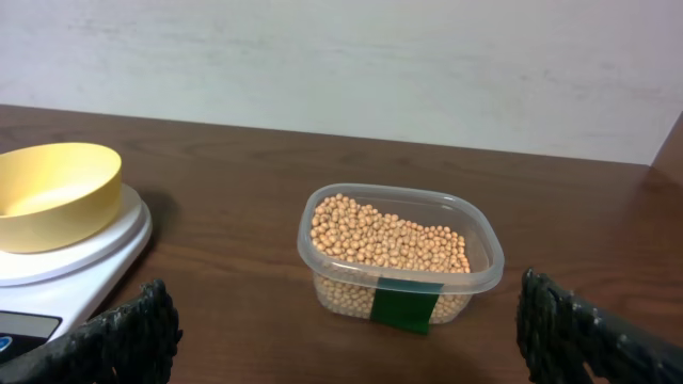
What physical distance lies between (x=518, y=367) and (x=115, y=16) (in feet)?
2.233

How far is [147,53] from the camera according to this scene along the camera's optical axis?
0.554 meters

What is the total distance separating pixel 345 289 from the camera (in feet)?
0.864

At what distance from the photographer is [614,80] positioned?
566 millimetres

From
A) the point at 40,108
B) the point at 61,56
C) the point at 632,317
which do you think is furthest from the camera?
the point at 40,108

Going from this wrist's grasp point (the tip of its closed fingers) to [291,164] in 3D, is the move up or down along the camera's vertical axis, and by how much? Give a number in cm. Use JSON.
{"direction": "up", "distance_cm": 7.2}

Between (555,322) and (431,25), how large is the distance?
0.542 metres

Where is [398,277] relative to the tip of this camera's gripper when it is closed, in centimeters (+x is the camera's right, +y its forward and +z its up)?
(4.2, 14.5, -2.6)

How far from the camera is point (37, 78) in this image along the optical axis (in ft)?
1.898

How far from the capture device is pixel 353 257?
0.266 metres

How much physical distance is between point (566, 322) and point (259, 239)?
1.058 ft

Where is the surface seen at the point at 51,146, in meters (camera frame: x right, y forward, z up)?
(-0.267, 0.319, 0.041)

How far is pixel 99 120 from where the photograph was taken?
59.6 cm

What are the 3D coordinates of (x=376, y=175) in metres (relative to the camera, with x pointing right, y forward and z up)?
(0.055, 0.506, 0.022)

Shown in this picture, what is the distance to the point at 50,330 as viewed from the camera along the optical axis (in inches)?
9.26

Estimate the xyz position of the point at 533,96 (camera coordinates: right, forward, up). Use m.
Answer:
(0.329, 0.581, 0.158)

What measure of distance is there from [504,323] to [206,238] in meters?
0.295

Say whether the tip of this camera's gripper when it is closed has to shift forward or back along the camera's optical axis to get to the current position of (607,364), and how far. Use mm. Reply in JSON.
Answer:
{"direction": "back", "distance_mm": 34}

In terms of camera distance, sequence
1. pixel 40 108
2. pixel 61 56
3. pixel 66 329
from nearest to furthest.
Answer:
pixel 66 329
pixel 61 56
pixel 40 108

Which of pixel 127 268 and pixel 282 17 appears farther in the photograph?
pixel 282 17

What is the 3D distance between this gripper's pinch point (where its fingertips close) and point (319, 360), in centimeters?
18.6

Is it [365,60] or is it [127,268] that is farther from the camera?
[365,60]

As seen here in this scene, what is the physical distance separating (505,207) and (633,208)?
8.07 inches

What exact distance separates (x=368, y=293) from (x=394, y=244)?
0.170 ft

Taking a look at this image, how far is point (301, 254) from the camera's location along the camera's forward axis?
0.839ft

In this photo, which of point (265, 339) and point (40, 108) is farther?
point (40, 108)

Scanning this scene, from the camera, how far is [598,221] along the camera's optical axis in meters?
0.461
